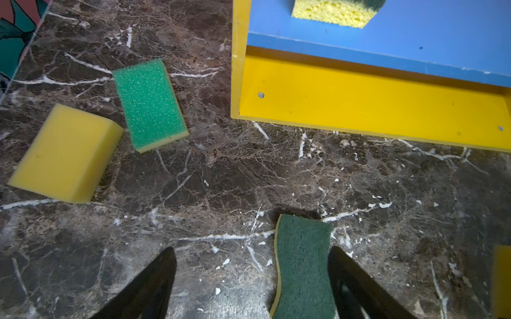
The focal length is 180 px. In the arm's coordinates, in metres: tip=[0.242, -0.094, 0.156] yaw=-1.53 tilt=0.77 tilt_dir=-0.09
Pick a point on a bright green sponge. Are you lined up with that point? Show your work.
Bright green sponge: at (153, 115)
Spot straight below the gripper: (233, 231)
Error right in the picture: about -0.112 m
Error up in the picture: about 0.139 m
Picture right, in the arm's axes = (cos(yaw), sin(yaw)) = (cos(-1.53), sin(-1.53)) = (0.041, -0.999)
Picture up, in the arm's axes = (-sin(yaw), cos(yaw)) = (0.999, 0.041)
Move = error right * picture right + error up * picture up = -0.112 * (0.041, -0.999) + 0.139 * (0.999, 0.041) = (0.134, 0.118) m
Goal = tip + move = (0.242, -0.094) + (0.134, 0.118) = (0.376, 0.024) m
Length of the move = sqrt(0.134^2 + 0.118^2) = 0.179 m
Lined up (within 0.02 m)? 0.179 >= 0.02, so no
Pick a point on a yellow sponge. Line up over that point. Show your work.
Yellow sponge: at (345, 12)
Spot straight below the gripper: (233, 231)
Error right in the picture: about 0.075 m
Error up in the picture: about 0.162 m
Picture right, in the arm's axes = (cos(yaw), sin(yaw)) = (cos(-1.53), sin(-1.53)) = (0.041, -0.999)
Picture up, in the arm's axes = (-sin(yaw), cos(yaw)) = (0.999, 0.041)
Move = error right * picture right + error up * picture up = 0.075 * (0.041, -0.999) + 0.162 * (0.999, 0.041) = (0.165, -0.068) m
Goal = tip + move = (0.242, -0.094) + (0.165, -0.068) = (0.407, -0.162) m
Length of the move = sqrt(0.165^2 + (-0.068)^2) = 0.178 m
Lined up to begin with (within 0.02 m)? 0.178 >= 0.02, so no
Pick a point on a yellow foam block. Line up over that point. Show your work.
Yellow foam block: at (59, 171)
Spot straight below the gripper: (233, 231)
Error right in the picture: about -0.200 m
Error up in the picture: about 0.064 m
Picture right, in the arm's axes = (cos(yaw), sin(yaw)) = (cos(-1.53), sin(-1.53)) = (0.041, -0.999)
Picture up, in the arm's axes = (-sin(yaw), cos(yaw)) = (0.999, 0.041)
Move = error right * picture right + error up * picture up = -0.200 * (0.041, -0.999) + 0.064 * (0.999, 0.041) = (0.056, 0.202) m
Goal = tip + move = (0.242, -0.094) + (0.056, 0.202) = (0.298, 0.108) m
Length of the move = sqrt(0.056^2 + 0.202^2) = 0.210 m
Lined up to begin with (within 0.02 m)? 0.210 >= 0.02, so no
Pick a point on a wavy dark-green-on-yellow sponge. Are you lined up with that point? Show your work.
Wavy dark-green-on-yellow sponge: at (304, 298)
Spot straight below the gripper: (233, 231)
Error right in the picture: about 0.080 m
Error up in the picture: about -0.065 m
Picture right, in the arm's axes = (cos(yaw), sin(yaw)) = (cos(-1.53), sin(-1.53)) = (0.041, -0.999)
Picture up, in the arm's axes = (-sin(yaw), cos(yaw)) = (0.999, 0.041)
Move = error right * picture right + error up * picture up = 0.080 * (0.041, -0.999) + (-0.065) * (0.999, 0.041) = (-0.062, -0.083) m
Goal = tip + move = (0.242, -0.094) + (-0.062, -0.083) = (0.180, -0.177) m
Length of the move = sqrt((-0.062)^2 + (-0.083)^2) = 0.104 m
Lined up (within 0.02 m)? 0.104 >= 0.02, so no
